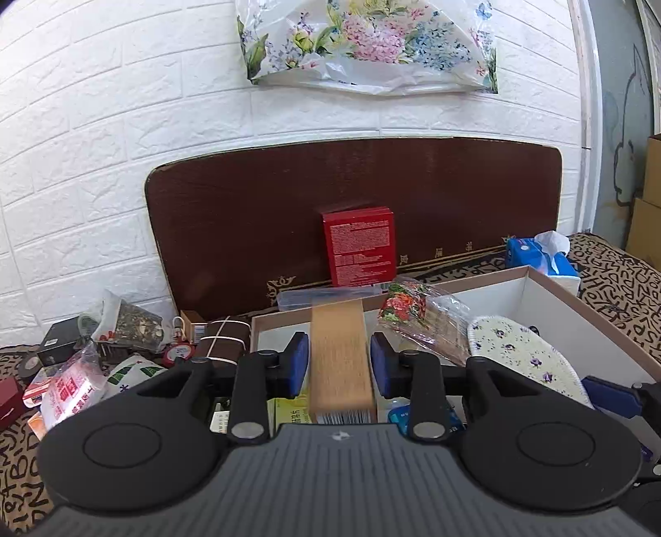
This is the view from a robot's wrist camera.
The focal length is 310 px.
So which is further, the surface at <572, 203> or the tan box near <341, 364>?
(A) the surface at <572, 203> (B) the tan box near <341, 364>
(A) the surface at <572, 203>
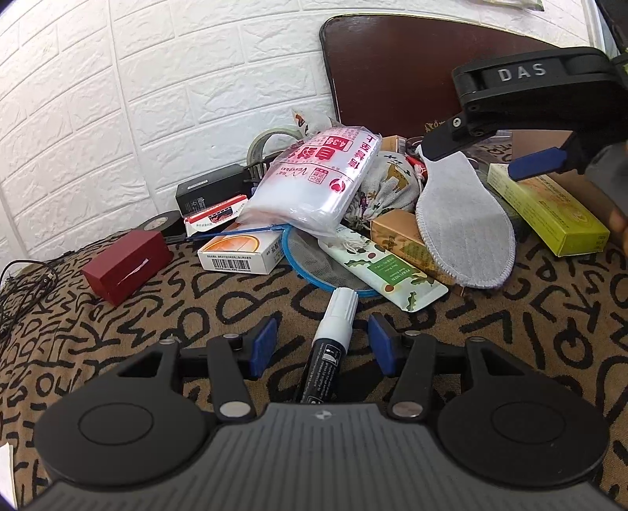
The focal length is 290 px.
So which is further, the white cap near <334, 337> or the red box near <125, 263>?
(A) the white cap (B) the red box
(B) the red box
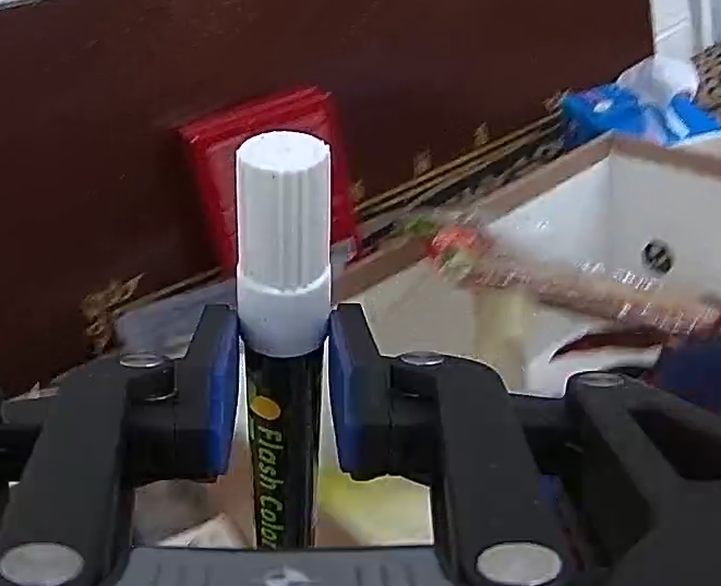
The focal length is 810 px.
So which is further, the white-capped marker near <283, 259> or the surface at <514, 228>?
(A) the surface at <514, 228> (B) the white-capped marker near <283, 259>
(A) the surface at <514, 228>
